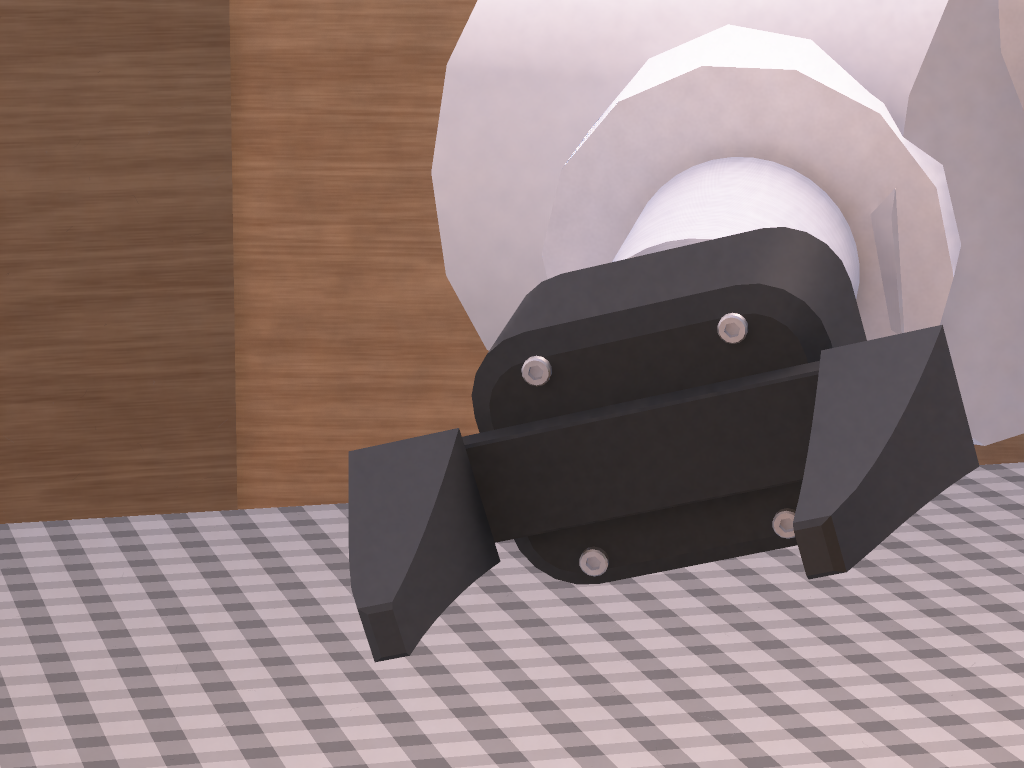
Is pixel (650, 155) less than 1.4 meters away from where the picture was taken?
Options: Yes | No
Yes
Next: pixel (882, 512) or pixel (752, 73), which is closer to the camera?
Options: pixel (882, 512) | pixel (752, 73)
pixel (882, 512)
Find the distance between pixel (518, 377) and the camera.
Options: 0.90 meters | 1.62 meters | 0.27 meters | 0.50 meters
0.50 meters
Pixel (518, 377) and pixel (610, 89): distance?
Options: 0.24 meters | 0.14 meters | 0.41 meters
0.14 meters
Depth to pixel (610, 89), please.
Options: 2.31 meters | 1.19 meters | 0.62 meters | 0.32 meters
0.62 meters
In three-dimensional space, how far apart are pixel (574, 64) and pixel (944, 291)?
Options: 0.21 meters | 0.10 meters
0.10 meters
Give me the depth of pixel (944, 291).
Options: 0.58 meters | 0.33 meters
0.58 meters
